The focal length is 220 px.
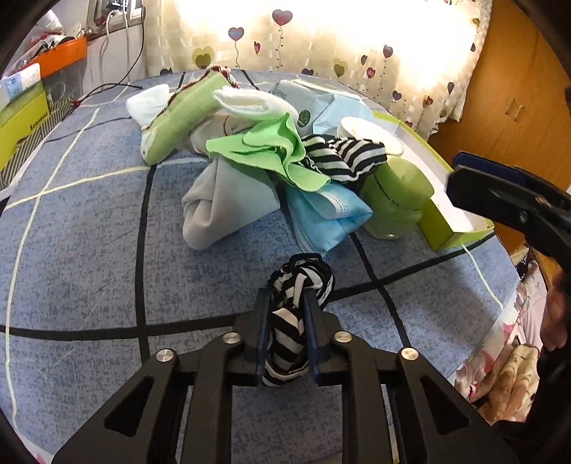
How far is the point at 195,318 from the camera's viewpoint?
115mm

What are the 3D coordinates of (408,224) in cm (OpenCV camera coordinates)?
(10.8, -1.3, 16.7)

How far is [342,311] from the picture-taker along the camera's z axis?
5.32 inches

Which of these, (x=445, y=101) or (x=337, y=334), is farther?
(x=445, y=101)

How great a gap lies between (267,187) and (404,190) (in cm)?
10.0

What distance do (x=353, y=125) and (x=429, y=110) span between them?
0.964 m

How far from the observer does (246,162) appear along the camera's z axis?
12.2 cm

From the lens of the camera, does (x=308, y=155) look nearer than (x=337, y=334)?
No

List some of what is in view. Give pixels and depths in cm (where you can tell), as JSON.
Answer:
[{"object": "grey cloth", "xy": [221, 203], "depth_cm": 12.0}, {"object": "green sock", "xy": [178, 118], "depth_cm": 15.7}, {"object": "rolled white towel", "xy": [250, 102], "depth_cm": 12.6}, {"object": "blue plaid bedsheet", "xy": [89, 250]}, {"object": "green cloth", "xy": [271, 150], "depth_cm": 13.8}, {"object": "blue face mask", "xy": [328, 218], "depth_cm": 13.5}]

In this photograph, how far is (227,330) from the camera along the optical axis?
0.377 feet

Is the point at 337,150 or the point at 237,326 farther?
the point at 337,150

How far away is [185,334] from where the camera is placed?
0.352 feet

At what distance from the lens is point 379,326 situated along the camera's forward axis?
0.435 ft

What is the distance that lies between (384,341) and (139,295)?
163mm

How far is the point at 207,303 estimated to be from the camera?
0.122 meters

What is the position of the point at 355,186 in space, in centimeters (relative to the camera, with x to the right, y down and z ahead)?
(5.5, -4.1, 16.0)

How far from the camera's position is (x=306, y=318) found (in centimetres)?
9.4

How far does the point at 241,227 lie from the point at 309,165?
0.069 m
